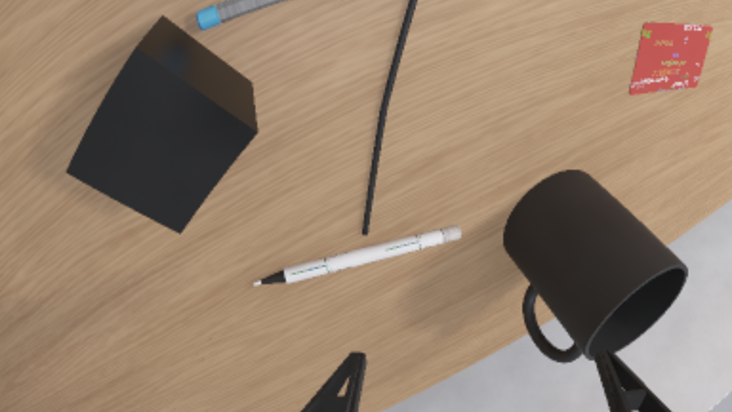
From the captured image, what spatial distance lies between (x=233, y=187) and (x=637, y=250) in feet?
0.73

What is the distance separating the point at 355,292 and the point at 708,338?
1.729 feet

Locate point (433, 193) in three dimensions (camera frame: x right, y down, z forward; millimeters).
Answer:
(40, -7, 249)

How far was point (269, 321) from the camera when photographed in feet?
0.89

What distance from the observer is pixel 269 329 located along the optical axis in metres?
0.28

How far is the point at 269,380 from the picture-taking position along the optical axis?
31.2cm

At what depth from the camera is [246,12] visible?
15.6cm

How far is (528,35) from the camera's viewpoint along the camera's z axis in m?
0.20

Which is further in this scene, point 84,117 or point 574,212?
point 574,212

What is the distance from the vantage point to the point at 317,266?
24.6 centimetres

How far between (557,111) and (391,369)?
0.25 metres

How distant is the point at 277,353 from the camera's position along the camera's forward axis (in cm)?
29.5

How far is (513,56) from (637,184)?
19.0 centimetres

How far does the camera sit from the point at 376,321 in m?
0.31

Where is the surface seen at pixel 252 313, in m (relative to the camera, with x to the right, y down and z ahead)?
(-0.075, 0.067, 0.263)
